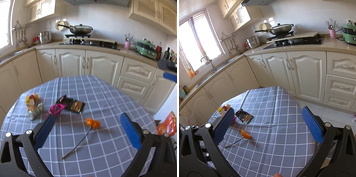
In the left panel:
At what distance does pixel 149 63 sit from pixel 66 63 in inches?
38.65

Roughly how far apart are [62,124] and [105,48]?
0.842 metres

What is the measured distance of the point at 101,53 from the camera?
81.8cm

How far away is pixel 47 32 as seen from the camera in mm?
1142

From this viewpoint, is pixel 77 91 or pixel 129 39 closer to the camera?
pixel 77 91

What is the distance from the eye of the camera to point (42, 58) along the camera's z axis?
1.080 m

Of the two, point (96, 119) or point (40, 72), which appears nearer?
point (96, 119)

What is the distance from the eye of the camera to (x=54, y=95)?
32.4 centimetres

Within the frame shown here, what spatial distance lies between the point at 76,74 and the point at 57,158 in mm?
1002

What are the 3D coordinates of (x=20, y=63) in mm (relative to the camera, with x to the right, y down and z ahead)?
(-911, -352, 806)

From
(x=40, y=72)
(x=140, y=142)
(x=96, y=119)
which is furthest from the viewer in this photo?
(x=40, y=72)

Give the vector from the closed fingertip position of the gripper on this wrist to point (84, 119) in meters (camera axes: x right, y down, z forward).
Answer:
(-0.009, 0.057, 0.120)

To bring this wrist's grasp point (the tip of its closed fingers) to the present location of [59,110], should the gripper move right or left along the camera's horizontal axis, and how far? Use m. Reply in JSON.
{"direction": "left", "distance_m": 0.079}

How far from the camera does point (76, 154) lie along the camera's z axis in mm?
161

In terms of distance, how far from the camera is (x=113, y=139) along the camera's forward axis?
196mm

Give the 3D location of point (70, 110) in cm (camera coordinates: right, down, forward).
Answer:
(-6.1, 7.2, 27.0)

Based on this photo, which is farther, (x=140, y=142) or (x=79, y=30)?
(x=79, y=30)

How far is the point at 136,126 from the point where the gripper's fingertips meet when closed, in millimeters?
78

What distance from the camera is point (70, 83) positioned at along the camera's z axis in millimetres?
392

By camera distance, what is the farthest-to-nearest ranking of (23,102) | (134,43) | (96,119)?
(134,43), (23,102), (96,119)

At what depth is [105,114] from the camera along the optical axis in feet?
0.873

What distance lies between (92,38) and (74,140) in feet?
3.394

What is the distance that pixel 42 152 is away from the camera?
0.146m

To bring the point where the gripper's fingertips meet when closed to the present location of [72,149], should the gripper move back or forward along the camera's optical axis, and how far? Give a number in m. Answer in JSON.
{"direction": "forward", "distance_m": 0.041}

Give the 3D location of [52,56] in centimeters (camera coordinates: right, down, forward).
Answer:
(-48.2, -44.2, 100.7)

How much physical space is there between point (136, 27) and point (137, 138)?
1.488 meters

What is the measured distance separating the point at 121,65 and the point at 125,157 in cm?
83.7
